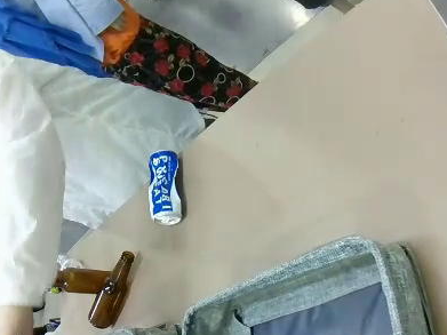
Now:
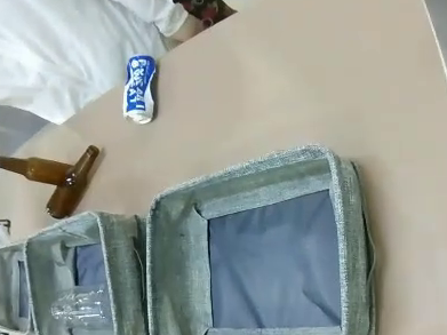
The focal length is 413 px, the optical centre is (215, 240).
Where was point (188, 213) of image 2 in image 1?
[228, 321]
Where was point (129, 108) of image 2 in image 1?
[156, 210]
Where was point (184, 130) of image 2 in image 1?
[216, 228]
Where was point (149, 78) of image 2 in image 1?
[173, 174]
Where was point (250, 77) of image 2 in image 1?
[276, 160]
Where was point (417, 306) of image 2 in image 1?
out of view
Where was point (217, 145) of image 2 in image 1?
[252, 242]
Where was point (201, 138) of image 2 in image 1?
[234, 236]
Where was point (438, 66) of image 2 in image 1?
out of view
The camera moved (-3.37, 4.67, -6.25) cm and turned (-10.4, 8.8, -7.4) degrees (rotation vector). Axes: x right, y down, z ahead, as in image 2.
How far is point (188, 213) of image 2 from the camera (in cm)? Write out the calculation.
Match in image 1: (228, 321)
Lens distortion: small
Without the rotation = (228, 321) rotated by (10.4, -8.8, 7.4) degrees = (159, 242)
Disparity in x = 159 − 188 = -29 px
Pixels from centre = 159 − 215 = -56 px
Depth = (focal length × move right − pixels from centre × move ahead) / disparity = (413 × (-3.37) − (-56) × (-6.25)) / (-29) = (-1391.81 − 350) / (-29) = -1741.81 / (-29) = 60.1 cm
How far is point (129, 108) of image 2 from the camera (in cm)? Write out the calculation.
Match in image 1: (156, 210)
Lens distortion: too large to triangulate
Estimated depth ≈ 70.5 cm
